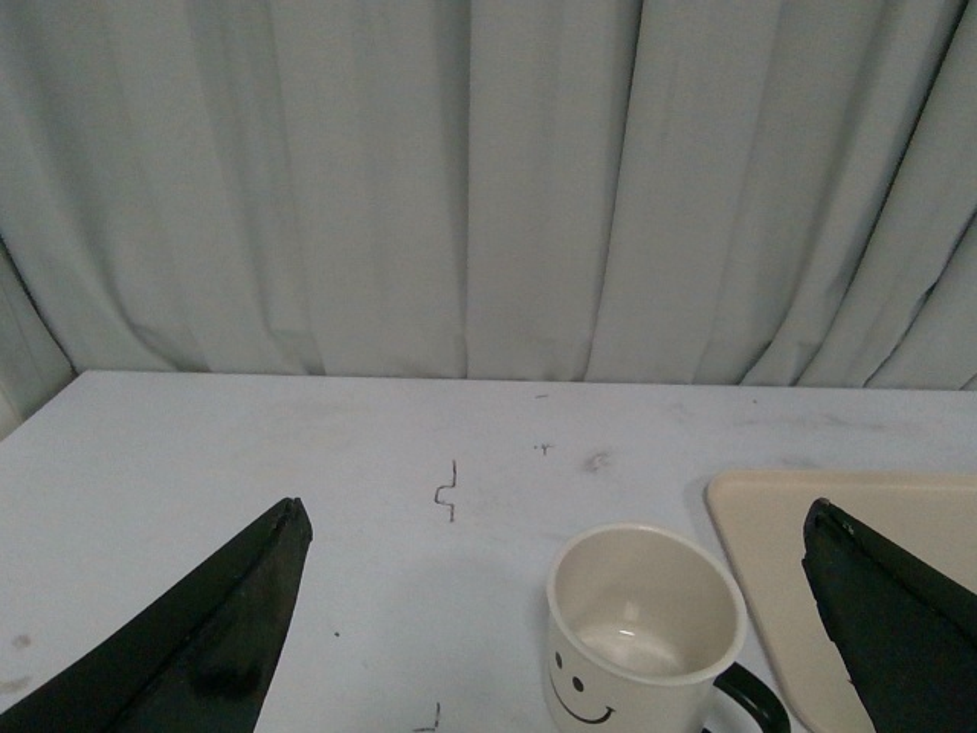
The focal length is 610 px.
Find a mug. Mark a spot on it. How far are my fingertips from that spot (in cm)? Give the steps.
Where the fingertips would meet: pixel (541, 503), depth ≈ 10.2 cm
Mug: pixel (641, 632), depth ≈ 37.8 cm
Forward = object depth - fingertip depth = 37.8 - 10.2 = 27.6 cm
Right of the fingertips ≈ 8.7 cm
Down from the fingertips ≈ 13.9 cm
Straight-line distance = sqrt(forward^2 + right^2 + down^2) = sqrt(27.6^2 + 8.7^2 + 13.9^2) = 32.1 cm
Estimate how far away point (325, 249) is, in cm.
52.5
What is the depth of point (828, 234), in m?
0.521
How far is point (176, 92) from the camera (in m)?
0.450
